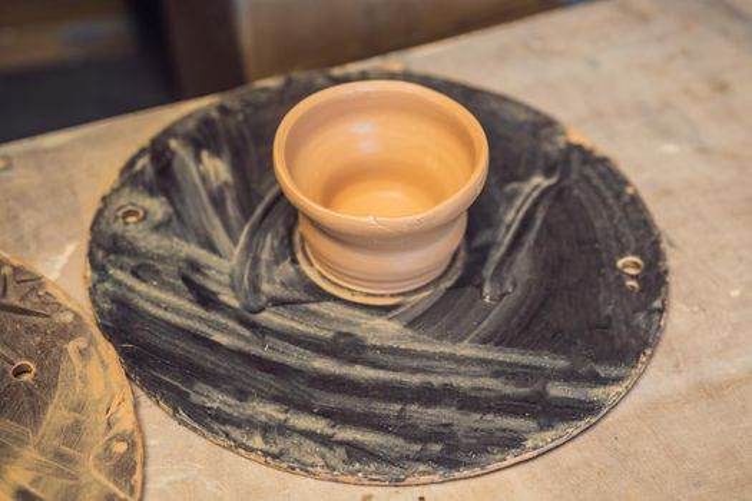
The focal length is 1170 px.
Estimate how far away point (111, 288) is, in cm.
59.5
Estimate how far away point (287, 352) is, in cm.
57.3
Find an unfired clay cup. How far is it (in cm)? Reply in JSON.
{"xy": [380, 181], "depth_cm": 65.5}
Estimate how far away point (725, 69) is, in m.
0.756
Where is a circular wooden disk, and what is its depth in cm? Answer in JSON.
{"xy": [377, 360], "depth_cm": 57.2}
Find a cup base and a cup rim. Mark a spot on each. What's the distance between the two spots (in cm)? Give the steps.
Cup base: pixel (371, 295), depth ≈ 60.4 cm
Cup rim: pixel (384, 224), depth ≈ 55.2 cm
Gap across the image ≈ 3.6 cm
Depth gap = 60.4 − 55.2 = 5.2 cm
Distance = √(gap across the image² + depth gap²) = √(3.6² + 5.2²) = 6.3 cm
